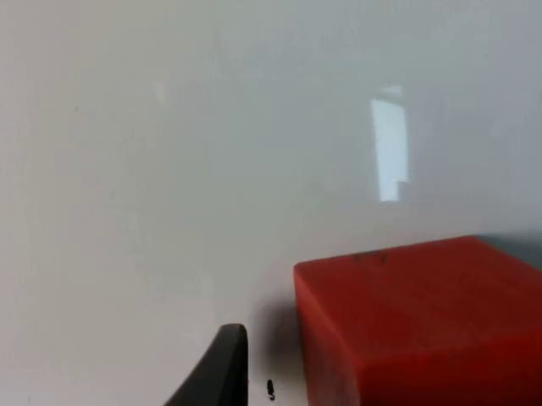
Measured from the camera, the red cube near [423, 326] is 0.093 metres away.
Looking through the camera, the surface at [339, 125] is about 0.134 metres away.
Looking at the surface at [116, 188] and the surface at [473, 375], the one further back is the surface at [116, 188].
